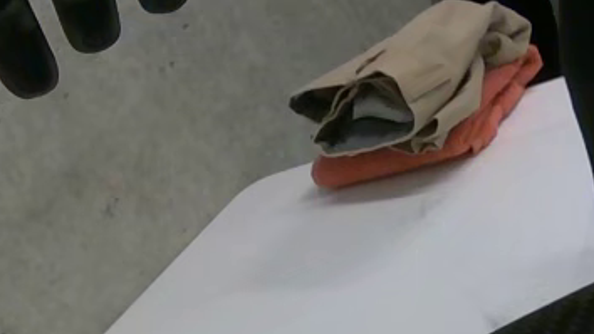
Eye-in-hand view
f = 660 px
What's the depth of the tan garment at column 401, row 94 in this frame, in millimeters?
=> 577 mm
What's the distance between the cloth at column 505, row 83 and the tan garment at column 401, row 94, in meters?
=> 0.153 m
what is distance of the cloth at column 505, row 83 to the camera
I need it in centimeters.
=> 66.5 cm
